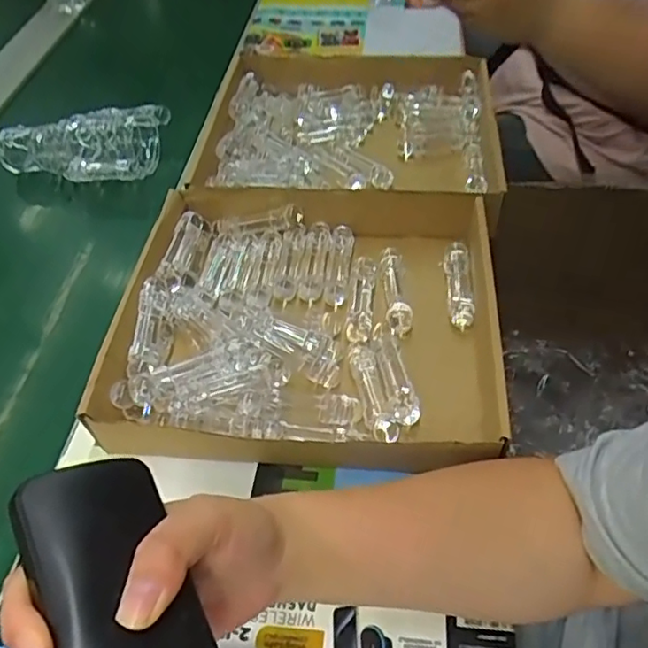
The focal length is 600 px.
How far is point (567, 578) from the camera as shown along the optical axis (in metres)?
0.350

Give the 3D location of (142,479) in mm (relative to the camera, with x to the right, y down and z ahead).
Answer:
(-77, 66, 255)

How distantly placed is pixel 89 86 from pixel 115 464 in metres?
1.085

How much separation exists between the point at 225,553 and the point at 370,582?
0.103 m

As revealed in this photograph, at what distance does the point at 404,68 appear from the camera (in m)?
0.771

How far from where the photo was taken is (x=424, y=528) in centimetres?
33.6

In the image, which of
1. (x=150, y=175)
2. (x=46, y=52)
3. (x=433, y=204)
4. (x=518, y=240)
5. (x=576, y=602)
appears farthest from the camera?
(x=46, y=52)

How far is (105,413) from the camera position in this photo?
44.1 centimetres

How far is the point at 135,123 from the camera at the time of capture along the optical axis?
2.399ft

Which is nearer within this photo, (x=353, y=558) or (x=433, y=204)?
(x=353, y=558)

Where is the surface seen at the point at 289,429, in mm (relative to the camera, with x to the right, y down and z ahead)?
(-26, 80, 456)

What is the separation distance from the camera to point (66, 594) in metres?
0.208

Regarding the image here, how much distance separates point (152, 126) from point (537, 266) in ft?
1.861

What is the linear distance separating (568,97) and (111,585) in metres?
0.846

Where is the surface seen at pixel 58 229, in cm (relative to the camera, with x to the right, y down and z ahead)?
(-33.4, -11.9, 75.6)

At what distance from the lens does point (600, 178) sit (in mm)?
820

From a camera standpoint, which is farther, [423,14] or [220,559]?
[423,14]

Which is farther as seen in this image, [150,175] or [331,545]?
[150,175]

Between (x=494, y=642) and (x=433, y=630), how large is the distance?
3.8 centimetres

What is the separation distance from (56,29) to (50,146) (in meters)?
0.495

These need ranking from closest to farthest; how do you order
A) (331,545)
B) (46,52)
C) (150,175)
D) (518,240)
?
(331,545) → (150,175) → (518,240) → (46,52)

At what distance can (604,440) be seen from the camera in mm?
370

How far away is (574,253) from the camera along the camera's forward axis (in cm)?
84.6
